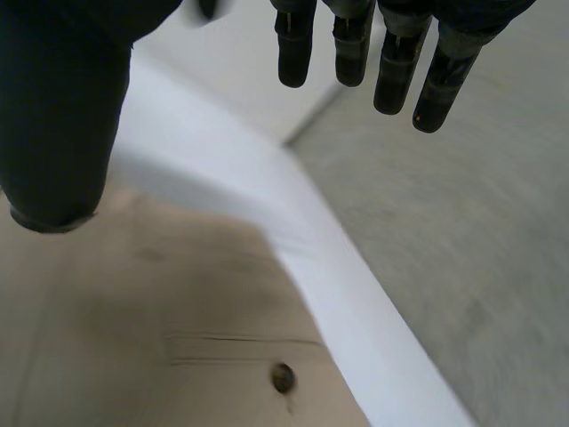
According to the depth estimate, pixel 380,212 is 72 cm from the camera.
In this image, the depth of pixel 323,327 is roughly 41 cm.
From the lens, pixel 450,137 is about 67 cm away.
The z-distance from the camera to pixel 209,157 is 53 cm.
